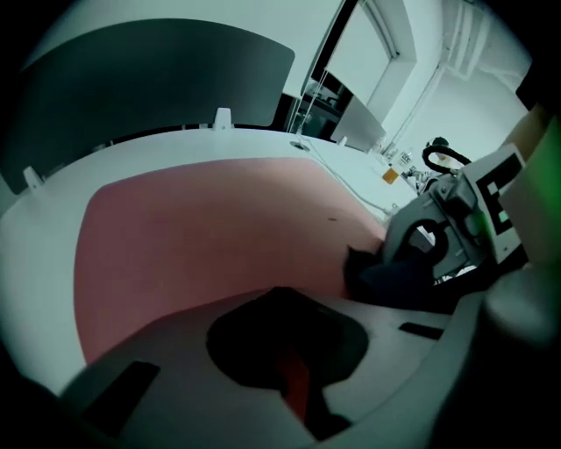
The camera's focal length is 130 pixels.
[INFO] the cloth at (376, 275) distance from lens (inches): 4.4
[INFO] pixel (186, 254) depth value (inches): 3.8
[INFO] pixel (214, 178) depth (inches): 6.4
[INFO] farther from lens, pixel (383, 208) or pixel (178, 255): pixel (383, 208)
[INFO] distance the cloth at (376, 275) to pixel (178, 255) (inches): 7.2
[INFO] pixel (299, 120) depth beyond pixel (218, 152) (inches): 17.3
